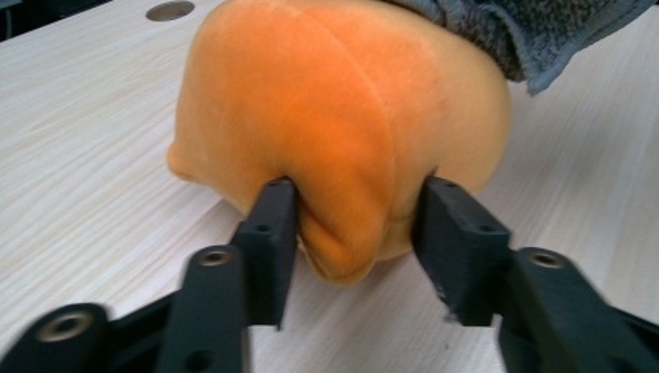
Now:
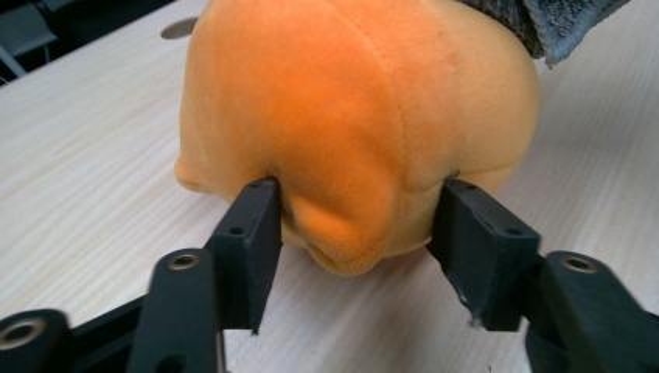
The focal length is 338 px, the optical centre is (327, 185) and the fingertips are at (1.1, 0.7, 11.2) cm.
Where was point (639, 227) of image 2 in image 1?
[579, 231]
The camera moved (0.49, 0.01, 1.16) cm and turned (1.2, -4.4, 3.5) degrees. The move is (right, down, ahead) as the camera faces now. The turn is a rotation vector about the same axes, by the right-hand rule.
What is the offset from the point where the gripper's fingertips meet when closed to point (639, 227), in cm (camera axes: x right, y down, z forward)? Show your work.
In image 1: (579, 231)
Lens distortion: small
Without the rotation = (579, 231) rotated by (-1.2, 4.4, -3.5) degrees = (625, 224)
Disparity in x = 625 − 639 = -14 px
Pixels from centre = 625 − 327 = 298 px
Depth = (focal length × move right − pixels from centre × move ahead) / disparity = (338 × 0.49 − 298 × 1.16) / (-14) = (165.62 − 345.68) / (-14) = -180.06 / (-14) = 12.9 cm
Right of the camera = (x − centre x) × depth / focal length = (639 − 327) × 12.9 / 338 = 11.9 cm
Down from the camera = (y − centre y) × depth / focal length = (227 − 185) × 12.9 / 338 = 1.6 cm
Offset = (right, down, depth) − fingertips = (11.9, 1.6, 12.9) − (1.1, 0.7, 11.2) = (10.8, 0.9, 1.7) cm
Would the fingertips close on that exact spot? no
